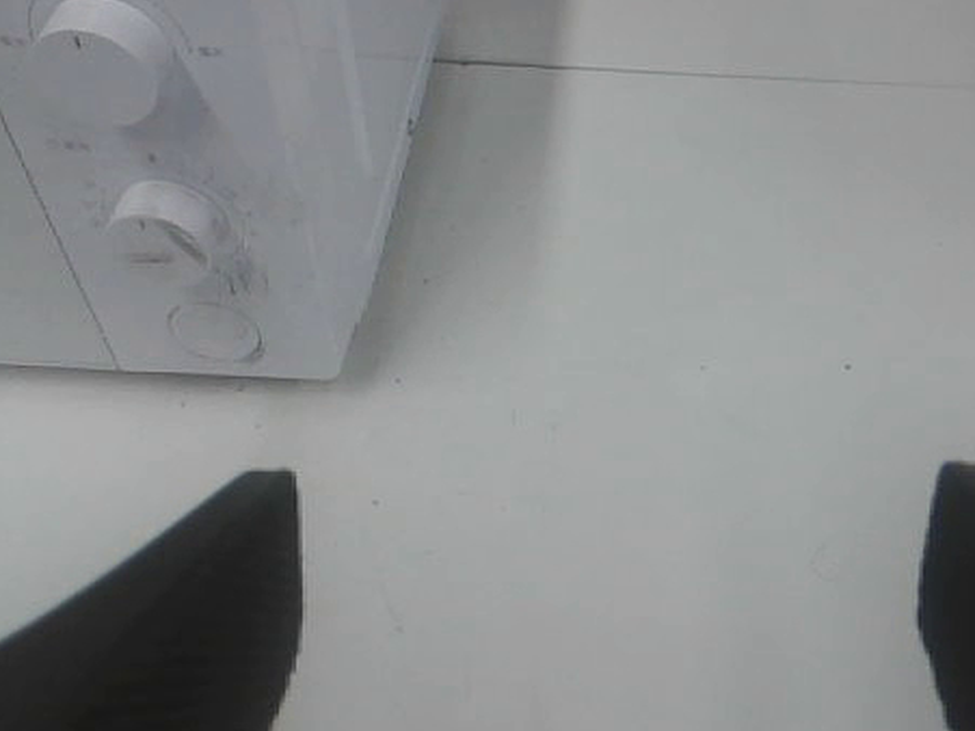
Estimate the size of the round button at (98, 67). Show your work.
Physical size ≈ 4.0 cm
Edge pixels: (74, 117), (130, 5)
Size in pixels = √((130 - 74)² + (117 - 5)²) = 125 px
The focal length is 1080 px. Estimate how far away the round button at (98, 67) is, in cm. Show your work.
Depth = focal length · physical size / size in pixels = 1080 · 4.0 / 125 = 34.6 cm
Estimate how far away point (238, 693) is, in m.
0.10
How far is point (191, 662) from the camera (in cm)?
9.0
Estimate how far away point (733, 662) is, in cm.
39.6
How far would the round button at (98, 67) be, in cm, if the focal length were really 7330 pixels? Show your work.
Depth = focal length · physical size / size in pixels = 7330 · 4.0 / 125 = 234.6 cm
